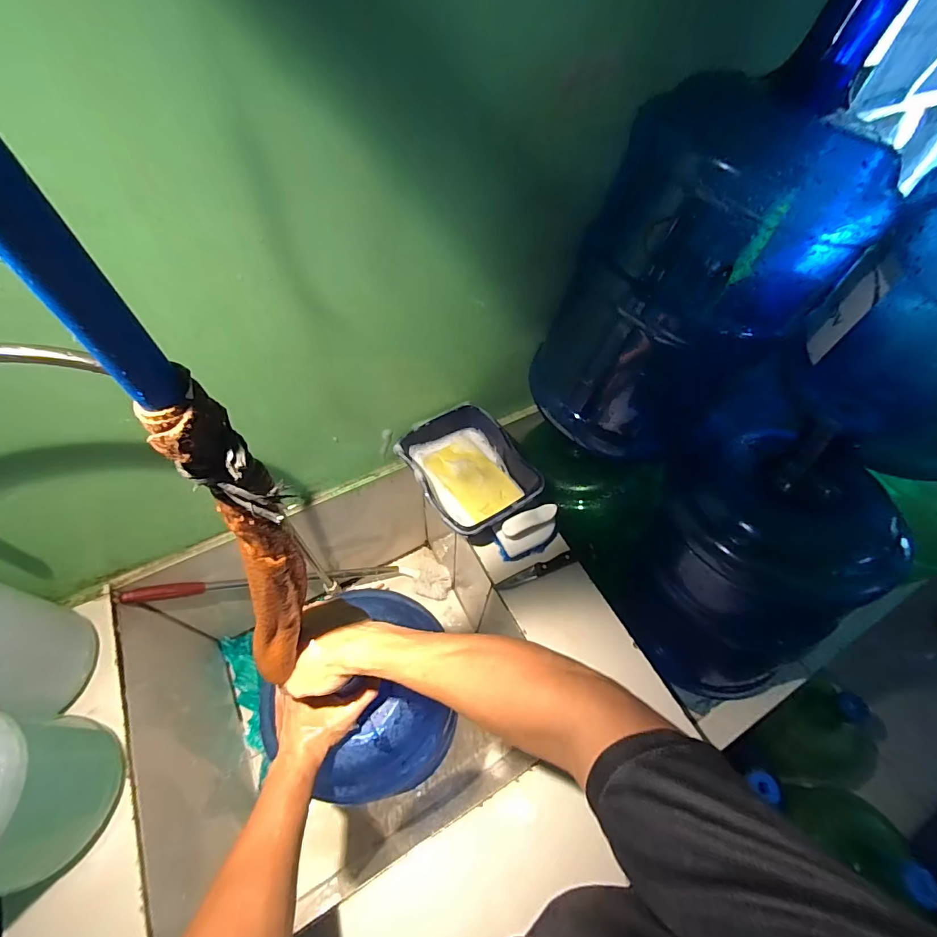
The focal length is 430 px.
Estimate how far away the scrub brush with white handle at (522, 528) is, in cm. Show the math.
Opposite edges: (494, 543), (556, 519)
Real size parallel to the image plane ~ 9.8 cm
Apparent size = sqrt((556 - 494)**2 + (543 - 519)**2) = 66 px
Distance = focal length * real size / apparent size = 430 * 9.8 / 66 = 63.8 cm
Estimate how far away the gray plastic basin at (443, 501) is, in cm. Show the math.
Opposite edges: (410, 430), (493, 540)
Real size parallel to the image plane ~ 21.7 cm
Apparent size = sqrt((493 - 410)**2 + (540 - 430)**2) = 138 px
Distance = focal length * real size / apparent size = 430 * 21.7 / 138 = 67.6 cm
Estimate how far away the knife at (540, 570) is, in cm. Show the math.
Opposite edges: (495, 589), (574, 555)
Real size parallel to the image plane ~ 12.9 cm
Apparent size = sqrt((574 - 495)**2 + (589 - 555)**2) = 86 px
Distance = focal length * real size / apparent size = 430 * 12.9 / 86 = 64.5 cm
